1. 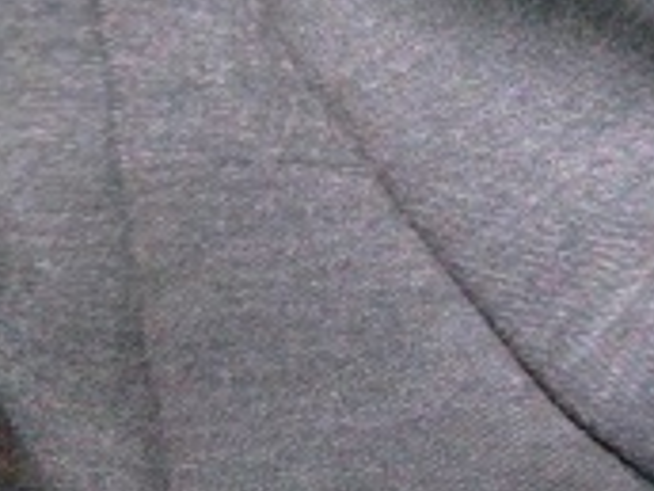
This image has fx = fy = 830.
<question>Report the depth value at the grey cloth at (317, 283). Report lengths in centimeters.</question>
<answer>about 8.4cm</answer>
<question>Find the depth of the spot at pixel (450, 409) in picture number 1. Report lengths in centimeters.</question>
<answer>about 8.5cm</answer>
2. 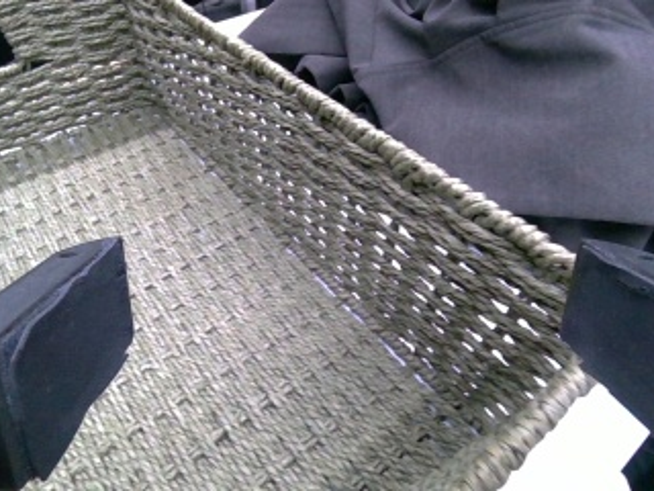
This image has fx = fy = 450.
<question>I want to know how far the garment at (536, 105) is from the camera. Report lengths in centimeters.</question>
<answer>about 24.8cm</answer>
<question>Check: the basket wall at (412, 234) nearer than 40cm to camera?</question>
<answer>yes</answer>
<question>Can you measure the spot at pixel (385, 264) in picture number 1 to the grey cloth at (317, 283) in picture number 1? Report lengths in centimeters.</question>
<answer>about 0.7cm</answer>
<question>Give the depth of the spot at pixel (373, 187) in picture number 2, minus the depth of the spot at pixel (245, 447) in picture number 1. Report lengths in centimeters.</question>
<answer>10.1cm</answer>
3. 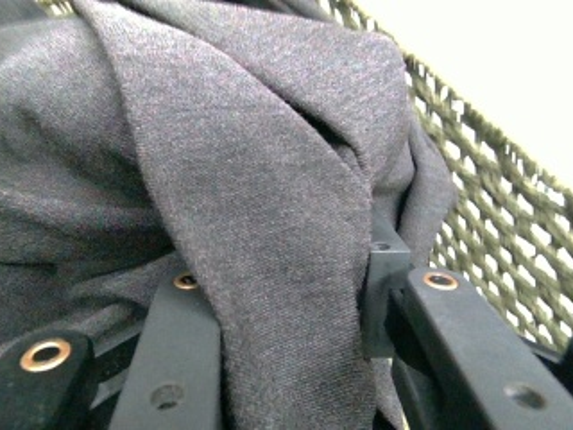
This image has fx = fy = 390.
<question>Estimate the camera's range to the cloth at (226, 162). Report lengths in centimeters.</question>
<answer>about 7.5cm</answer>
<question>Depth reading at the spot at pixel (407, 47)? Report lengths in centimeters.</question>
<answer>about 18.3cm</answer>
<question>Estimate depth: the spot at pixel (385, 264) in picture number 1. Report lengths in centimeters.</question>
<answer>about 8.4cm</answer>
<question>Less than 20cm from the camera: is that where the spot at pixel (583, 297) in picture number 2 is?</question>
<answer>yes</answer>
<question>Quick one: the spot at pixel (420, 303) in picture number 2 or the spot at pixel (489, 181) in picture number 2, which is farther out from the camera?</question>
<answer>the spot at pixel (489, 181) in picture number 2</answer>
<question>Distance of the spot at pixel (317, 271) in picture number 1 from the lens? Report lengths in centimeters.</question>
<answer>about 8.4cm</answer>
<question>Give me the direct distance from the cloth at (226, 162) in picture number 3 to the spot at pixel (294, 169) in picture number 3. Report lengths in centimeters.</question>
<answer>about 1.3cm</answer>
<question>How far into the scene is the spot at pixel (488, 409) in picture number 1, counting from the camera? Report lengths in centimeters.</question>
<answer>about 8.5cm</answer>
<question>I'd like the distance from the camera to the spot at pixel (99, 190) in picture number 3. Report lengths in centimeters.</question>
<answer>about 9.1cm</answer>
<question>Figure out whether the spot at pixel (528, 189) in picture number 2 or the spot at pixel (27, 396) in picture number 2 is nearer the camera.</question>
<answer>the spot at pixel (27, 396) in picture number 2</answer>
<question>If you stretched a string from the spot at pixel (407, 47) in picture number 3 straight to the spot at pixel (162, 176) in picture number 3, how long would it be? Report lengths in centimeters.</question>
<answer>about 15.3cm</answer>
